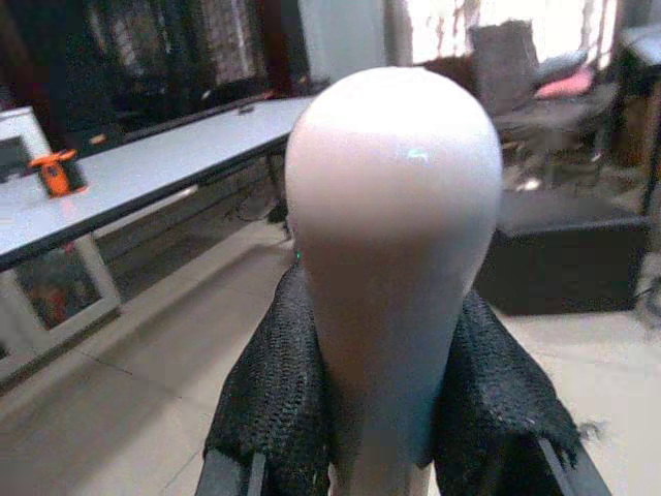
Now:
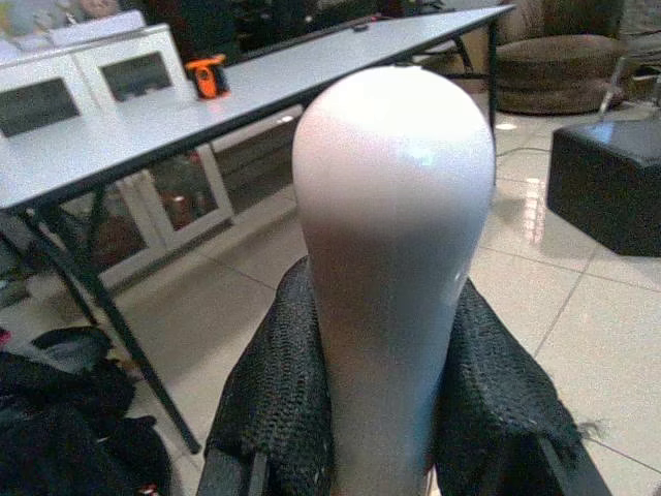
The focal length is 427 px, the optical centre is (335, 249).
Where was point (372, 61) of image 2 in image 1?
[245, 148]
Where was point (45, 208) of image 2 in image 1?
out of view
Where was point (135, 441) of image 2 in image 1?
out of view
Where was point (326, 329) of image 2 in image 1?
on the gripper
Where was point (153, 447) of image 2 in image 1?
out of view
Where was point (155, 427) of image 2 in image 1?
out of view
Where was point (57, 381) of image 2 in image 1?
out of view
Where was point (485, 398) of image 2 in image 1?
on the gripper
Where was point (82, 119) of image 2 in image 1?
out of view
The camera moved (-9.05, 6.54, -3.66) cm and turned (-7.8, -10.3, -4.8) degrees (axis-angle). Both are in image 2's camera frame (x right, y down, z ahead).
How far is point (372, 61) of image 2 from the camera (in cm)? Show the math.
Same point in image 1: (245, 148)
Lens distortion: small
Without the rotation = (245, 148) rotated by (7.8, 10.3, 4.8) degrees = (332, 83)
Disparity in x = 332 - 372 = -40 px
Pixels from centre = 332 - 335 = -3 px
Depth = (focal length * move right - pixels from centre * move ahead) / disparity = (427 * (-9.05) - (-3) * (-3.66)) / (-40) = (-3864.35 - 10.98) / (-40) = -3875.33 / (-40) = 96.9 cm
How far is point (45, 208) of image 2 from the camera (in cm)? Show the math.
Same point in image 1: out of view, so can't triangulate
Estimated depth ≈ 61.7 cm
